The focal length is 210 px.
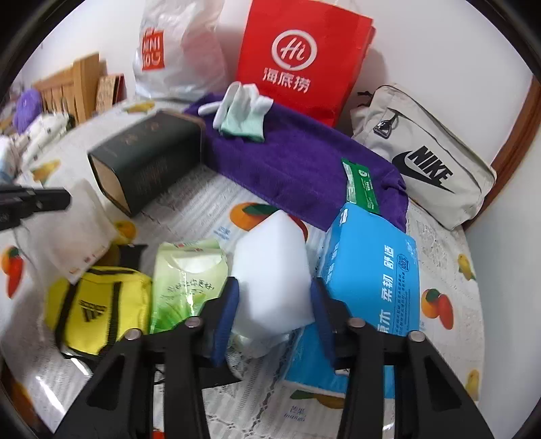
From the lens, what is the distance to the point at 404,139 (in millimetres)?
297

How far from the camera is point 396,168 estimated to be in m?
0.32

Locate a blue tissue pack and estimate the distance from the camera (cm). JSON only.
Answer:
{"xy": [372, 270], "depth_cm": 13.6}

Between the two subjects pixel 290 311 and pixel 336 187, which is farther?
pixel 336 187

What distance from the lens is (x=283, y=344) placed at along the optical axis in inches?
5.75

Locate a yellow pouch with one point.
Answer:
(98, 304)

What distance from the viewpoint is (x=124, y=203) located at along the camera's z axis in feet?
0.54

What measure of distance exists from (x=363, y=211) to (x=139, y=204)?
0.21m

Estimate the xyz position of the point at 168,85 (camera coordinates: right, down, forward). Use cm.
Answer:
(-21.9, -29.8, 31.0)

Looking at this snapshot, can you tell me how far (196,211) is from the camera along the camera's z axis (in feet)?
0.67

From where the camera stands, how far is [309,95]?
1.064 feet

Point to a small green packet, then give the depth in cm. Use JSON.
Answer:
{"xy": [360, 184], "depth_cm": 29.5}

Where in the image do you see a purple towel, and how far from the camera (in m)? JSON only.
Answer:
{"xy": [304, 162], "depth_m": 0.301}

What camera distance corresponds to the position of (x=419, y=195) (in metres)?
0.33

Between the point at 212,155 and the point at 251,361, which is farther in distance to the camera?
the point at 212,155

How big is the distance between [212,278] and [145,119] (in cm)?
20.5

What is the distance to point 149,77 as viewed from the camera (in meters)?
0.30

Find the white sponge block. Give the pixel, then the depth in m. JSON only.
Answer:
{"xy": [272, 284], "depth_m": 0.113}

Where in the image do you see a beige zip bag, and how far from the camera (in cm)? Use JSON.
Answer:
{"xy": [423, 152], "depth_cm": 28.6}

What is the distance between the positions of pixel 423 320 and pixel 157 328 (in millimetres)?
266

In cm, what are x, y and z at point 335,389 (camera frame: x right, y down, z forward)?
(3.3, 8.6, 8.4)

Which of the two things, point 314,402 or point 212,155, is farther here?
point 212,155

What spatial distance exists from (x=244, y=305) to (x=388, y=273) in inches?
4.15
